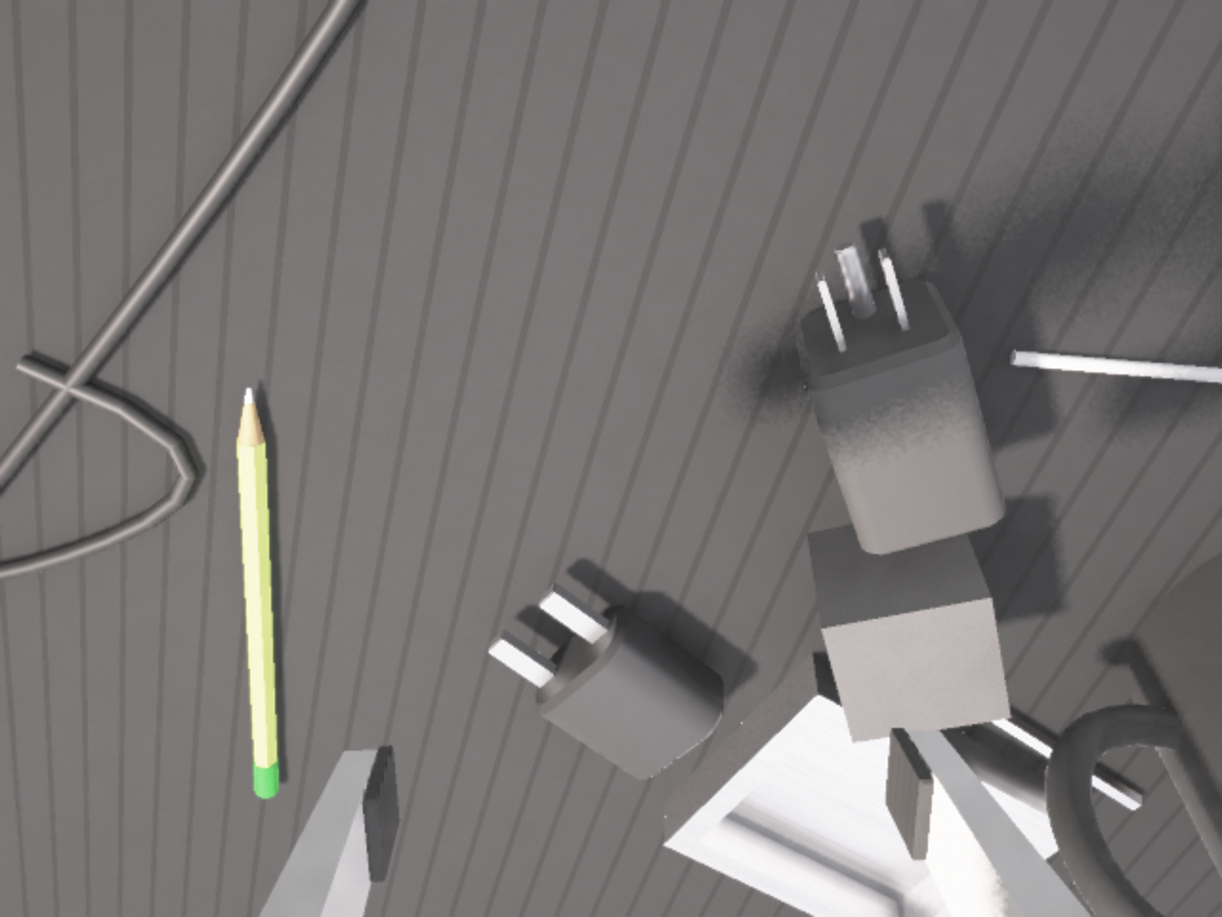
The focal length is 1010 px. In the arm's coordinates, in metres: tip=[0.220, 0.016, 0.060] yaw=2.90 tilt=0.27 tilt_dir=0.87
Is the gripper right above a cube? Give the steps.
Cube: at (907, 635)
Spot straight below the gripper: (665, 436)
Error right in the image ≈ 0.056 m
Error up in the image ≈ -0.027 m
Image right, in the arm's axes = (cos(yaw), sin(yaw)) = (cos(2.90), sin(2.90)) = (-0.971, 0.239)
Image up, in the arm's axes = (-sin(yaw), cos(yaw)) = (-0.239, -0.971)
Move = error right × image right + error up × image up = 0.056 × (-0.971, 0.239) + (-0.027) × (-0.239, -0.971) = (-0.048, 0.040) m
Target = tip + move = (0.220, 0.016) + (-0.048, 0.040) = (0.172, 0.056) m
Length of the move = √((-0.048)² + 0.040²) = 0.062 m
Lined up (within 0.02 m)? 0.062 ≥ 0.02, so no
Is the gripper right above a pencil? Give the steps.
Pencil: at (258, 597)
Spot straight below the gripper: (665, 436)
Error right in the image ≈ -0.109 m
Error up in the image ≈ -0.052 m
Image right, in the arm's axes = (cos(yaw), sin(yaw)) = (cos(2.90), sin(2.90)) = (-0.971, 0.239)
Image up, in the arm's axes = (-sin(yaw), cos(yaw)) = (-0.239, -0.971)
Move = error right × image right + error up × image up = -0.109 × (-0.971, 0.239) + (-0.052) × (-0.239, -0.971) = (0.118, 0.024) m
Target = tip + move = (0.220, 0.016) + (0.118, 0.024) = (0.338, 0.040) m
Length of the move = √(0.118² + 0.024²) = 0.120 m
Lined up (within 0.02 m)? 0.120 ≥ 0.02, so no
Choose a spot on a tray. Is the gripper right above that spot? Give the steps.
Tray: at (825, 807)
Spot straight below the gripper: (665, 436)
Error right in the image ≈ 0.052 m
Error up in the image ≈ -0.125 m
Image right, in the arm's axes = (cos(yaw), sin(yaw)) = (cos(2.90), sin(2.90)) = (-0.971, 0.239)
Image up, in the arm's axes = (-sin(yaw), cos(yaw)) = (-0.239, -0.971)
Move = error right × image right + error up × image up = 0.052 × (-0.971, 0.239) + (-0.125) × (-0.239, -0.971) = (-0.021, 0.134) m
Target = tip + move = (0.220, 0.016) + (-0.021, 0.134) = (0.199, 0.150) m
Length of the move = √((-0.021)² + 0.134²) = 0.136 m
Lined up (within 0.02 m)? 0.136 ≥ 0.02, so no
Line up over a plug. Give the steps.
Plug: at (898, 409)
Spot straight below the gripper: (665, 436)
Error right in the image ≈ 0.047 m
Error up in the image ≈ 0.028 m
Image right, in the arm's axes = (cos(yaw), sin(yaw)) = (cos(2.90), sin(2.90)) = (-0.971, 0.239)
Image up, in the arm's axes = (-sin(yaw), cos(yaw)) = (-0.239, -0.971)
Move = error right × image right + error up × image up = 0.047 × (-0.971, 0.239) + 0.028 × (-0.239, -0.971) = (-0.052, -0.016) m
Target = tip + move = (0.220, 0.016) + (-0.052, -0.016) = (0.168, 0.000) m
Length of the move = √((-0.052)² + (-0.016)²) = 0.054 m
Lined up before moving (within 0.02 m)? 0.054 ≥ 0.02, so no
